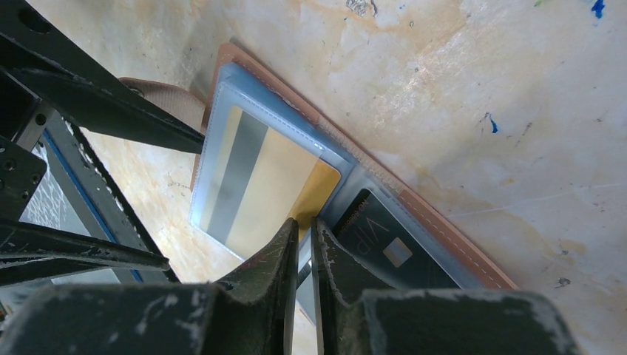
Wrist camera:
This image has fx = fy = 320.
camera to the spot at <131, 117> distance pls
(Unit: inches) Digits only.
5.6
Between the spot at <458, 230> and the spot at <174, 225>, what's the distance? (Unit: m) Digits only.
0.211
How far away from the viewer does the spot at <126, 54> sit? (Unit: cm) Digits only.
20.4
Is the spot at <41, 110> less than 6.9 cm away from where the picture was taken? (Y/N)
N
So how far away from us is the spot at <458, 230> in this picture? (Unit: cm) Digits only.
11.3
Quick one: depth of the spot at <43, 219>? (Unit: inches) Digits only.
20.0
